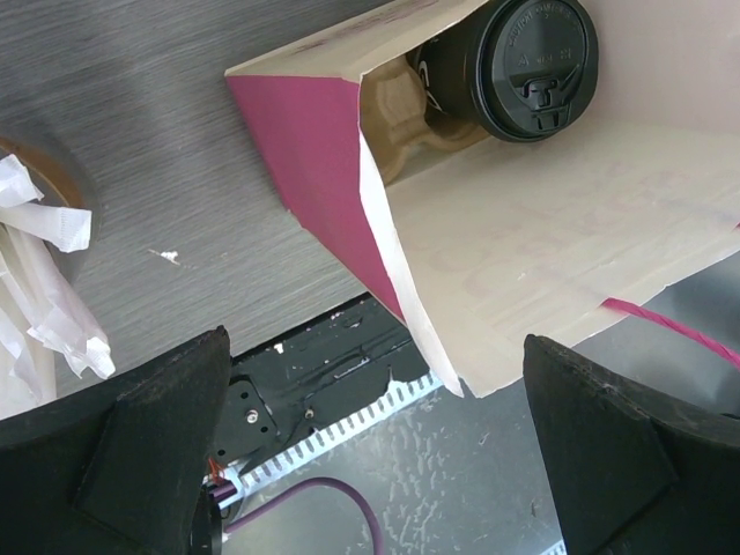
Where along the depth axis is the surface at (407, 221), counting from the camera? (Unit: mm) 314mm
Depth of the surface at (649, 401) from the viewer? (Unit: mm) 89mm
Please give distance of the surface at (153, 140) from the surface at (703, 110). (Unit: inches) 13.5in
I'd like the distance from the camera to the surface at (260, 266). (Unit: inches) 15.9in
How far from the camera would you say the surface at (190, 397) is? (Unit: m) 0.119m
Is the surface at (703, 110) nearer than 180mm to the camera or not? no
